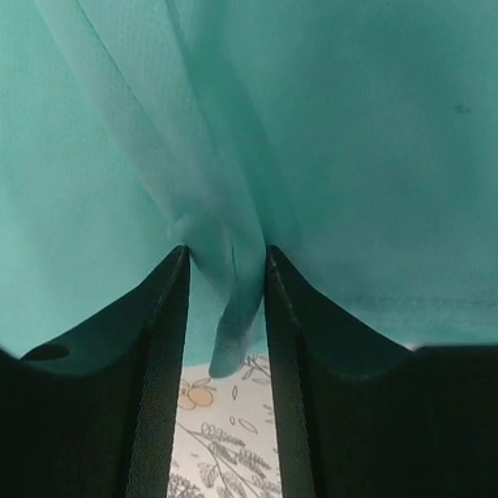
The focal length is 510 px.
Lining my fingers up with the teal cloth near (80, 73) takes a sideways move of 4 cm to the left.
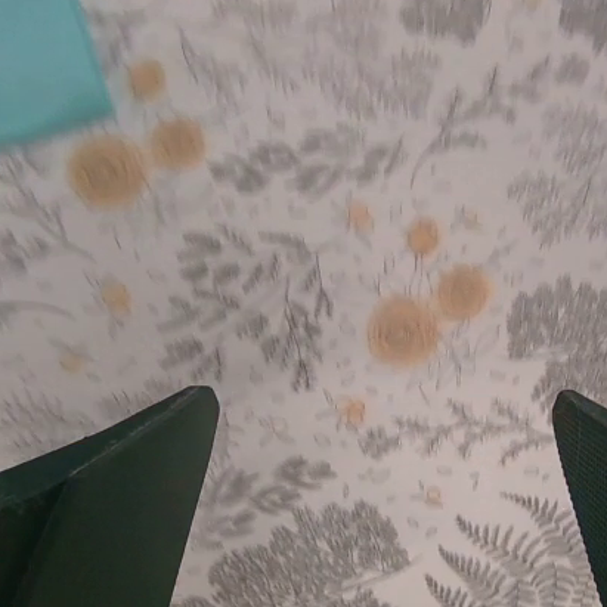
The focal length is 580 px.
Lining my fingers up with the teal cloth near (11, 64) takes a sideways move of 20 cm to the left.
